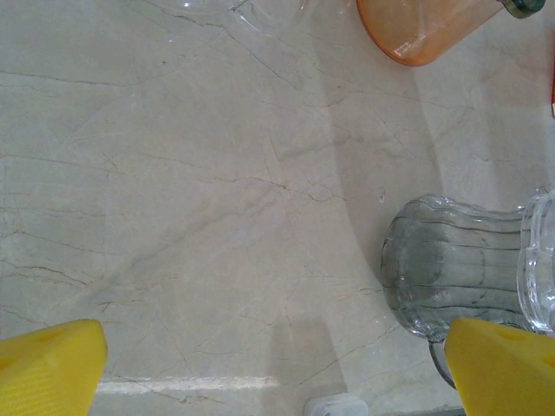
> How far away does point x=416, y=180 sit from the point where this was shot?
28.4 centimeters.
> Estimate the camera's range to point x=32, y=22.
15.3 centimeters.
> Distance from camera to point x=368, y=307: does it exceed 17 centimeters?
Yes.
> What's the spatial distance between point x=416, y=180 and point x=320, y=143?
10.3 centimeters.
